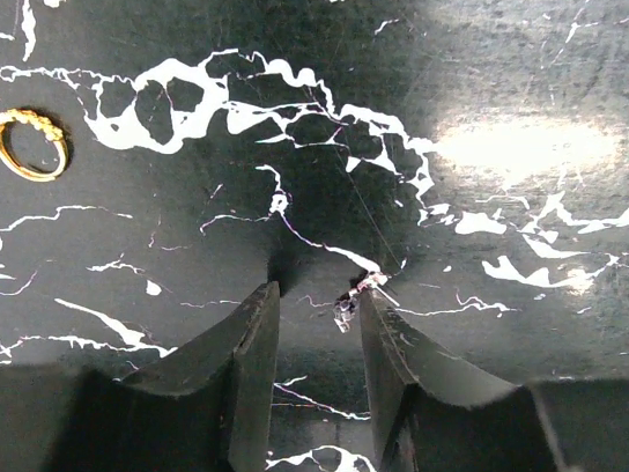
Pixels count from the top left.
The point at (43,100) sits 13 cm from the camera.
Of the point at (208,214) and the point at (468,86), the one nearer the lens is the point at (468,86).
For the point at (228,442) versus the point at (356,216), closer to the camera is the point at (228,442).
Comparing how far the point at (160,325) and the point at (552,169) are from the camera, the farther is the point at (160,325).
